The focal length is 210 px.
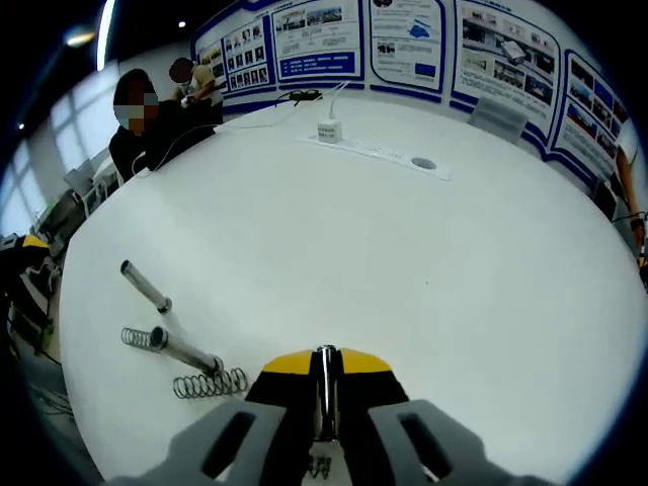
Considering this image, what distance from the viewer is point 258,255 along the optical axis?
17.9 centimetres

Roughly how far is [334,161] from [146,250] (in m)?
0.287

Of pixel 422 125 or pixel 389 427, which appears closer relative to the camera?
pixel 389 427

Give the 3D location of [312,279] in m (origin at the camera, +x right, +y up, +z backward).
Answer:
(-0.011, -0.022, -0.160)

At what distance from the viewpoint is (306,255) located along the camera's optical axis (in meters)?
0.176

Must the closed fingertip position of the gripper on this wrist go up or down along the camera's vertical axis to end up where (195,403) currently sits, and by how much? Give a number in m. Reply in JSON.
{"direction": "down", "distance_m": 0.040}

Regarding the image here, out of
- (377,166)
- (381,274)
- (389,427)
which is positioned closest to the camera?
(389,427)

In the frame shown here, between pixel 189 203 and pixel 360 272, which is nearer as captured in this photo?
pixel 360 272

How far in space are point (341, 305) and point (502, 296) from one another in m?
0.142

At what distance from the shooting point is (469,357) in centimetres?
10.8

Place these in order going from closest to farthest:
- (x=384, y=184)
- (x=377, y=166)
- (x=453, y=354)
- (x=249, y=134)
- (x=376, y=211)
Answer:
(x=453, y=354) < (x=376, y=211) < (x=384, y=184) < (x=377, y=166) < (x=249, y=134)

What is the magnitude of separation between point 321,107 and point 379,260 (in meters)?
0.664

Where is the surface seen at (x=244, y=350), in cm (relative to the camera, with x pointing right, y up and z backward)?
(-5.5, -6.7, -12.3)

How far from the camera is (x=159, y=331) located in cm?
7.2

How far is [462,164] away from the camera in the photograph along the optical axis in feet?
0.982

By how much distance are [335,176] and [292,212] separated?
0.086 metres

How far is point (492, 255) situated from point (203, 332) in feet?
0.865

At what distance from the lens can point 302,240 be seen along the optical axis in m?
0.188

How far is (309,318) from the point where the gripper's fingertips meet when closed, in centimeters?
2.6

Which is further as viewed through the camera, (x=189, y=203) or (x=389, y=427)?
(x=189, y=203)

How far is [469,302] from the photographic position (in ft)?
0.446

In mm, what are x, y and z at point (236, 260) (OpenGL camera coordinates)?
(-80, -9, -175)

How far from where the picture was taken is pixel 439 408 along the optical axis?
8.9 centimetres

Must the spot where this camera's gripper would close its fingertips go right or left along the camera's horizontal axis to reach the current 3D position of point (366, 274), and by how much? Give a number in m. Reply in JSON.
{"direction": "right", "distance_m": 0.025}

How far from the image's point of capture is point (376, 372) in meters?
0.078

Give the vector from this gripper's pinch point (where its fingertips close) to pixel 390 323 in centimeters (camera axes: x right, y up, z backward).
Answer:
(3.8, 1.3, -0.7)

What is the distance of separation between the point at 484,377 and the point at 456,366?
0.087 feet
